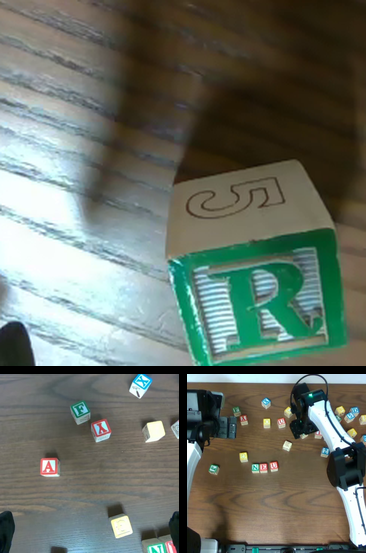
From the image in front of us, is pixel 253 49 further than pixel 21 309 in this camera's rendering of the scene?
No

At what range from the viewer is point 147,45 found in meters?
0.098

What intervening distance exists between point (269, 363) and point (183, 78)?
3.24 inches

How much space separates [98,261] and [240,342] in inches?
1.72

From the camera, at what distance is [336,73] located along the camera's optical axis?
10.0 centimetres

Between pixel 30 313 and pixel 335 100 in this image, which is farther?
pixel 30 313

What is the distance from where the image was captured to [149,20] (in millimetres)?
96

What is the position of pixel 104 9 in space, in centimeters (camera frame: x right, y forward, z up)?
(-1.5, 9.5, 3.4)

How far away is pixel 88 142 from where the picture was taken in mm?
106

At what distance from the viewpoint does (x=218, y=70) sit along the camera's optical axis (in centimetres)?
10.0

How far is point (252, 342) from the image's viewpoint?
0.300 feet

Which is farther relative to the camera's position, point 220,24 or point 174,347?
point 174,347

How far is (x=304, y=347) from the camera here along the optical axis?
92 mm

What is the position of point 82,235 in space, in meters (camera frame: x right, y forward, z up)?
(-0.024, 0.117, -0.013)

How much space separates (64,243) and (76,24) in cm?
5.2

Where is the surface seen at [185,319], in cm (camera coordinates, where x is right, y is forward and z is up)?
(0.0, 8.9, -2.5)

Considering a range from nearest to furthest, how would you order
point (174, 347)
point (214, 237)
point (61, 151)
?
point (214, 237)
point (61, 151)
point (174, 347)

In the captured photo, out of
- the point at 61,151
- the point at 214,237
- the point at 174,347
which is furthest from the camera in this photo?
the point at 174,347

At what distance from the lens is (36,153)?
0.108 meters

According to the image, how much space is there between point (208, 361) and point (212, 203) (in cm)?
3.0

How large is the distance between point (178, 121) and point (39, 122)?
3.0 cm

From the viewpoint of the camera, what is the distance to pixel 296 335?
91 mm

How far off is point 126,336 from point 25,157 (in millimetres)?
55
